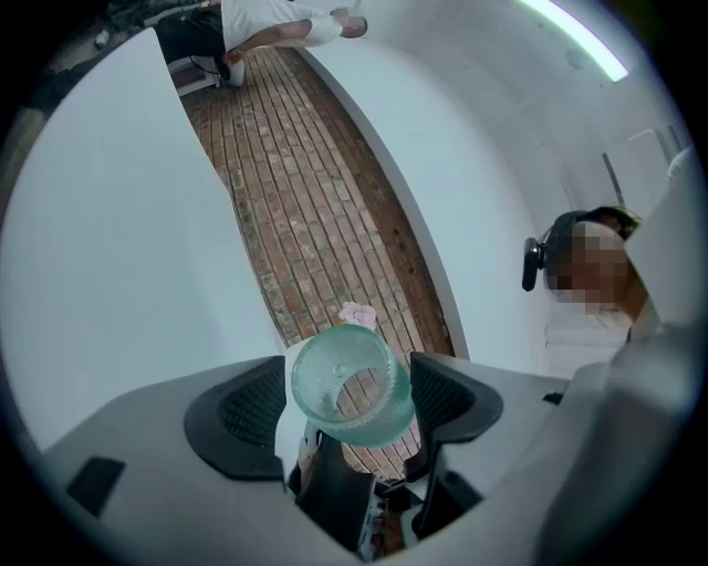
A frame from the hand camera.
Operator: How far does the point at (x=249, y=355) lie from the point of view of this shot (cm)?
Robot: 27.1 cm
Operator: Say whether the point at (x=489, y=334) is located less than 40 cm from the camera that shot this. Return a boolean.
Robot: false
Operator: How far into the scene is the point at (x=334, y=148), counting from the camera (cm)?
Robot: 69.9 cm
Operator: How far is the cup at (x=352, y=390) from me, looking through this camera (cm)?
Robot: 61.2 cm
Operator: Between the point at (x=300, y=279) and the cup at (x=352, y=390), how far is it (cm)?
Robot: 49.8 cm
Operator: Range to the point at (x=471, y=353) (cm)?
Robot: 66.5 cm
Operator: distance from camera to the point at (x=300, y=279) (cm)?
Robot: 59.6 cm
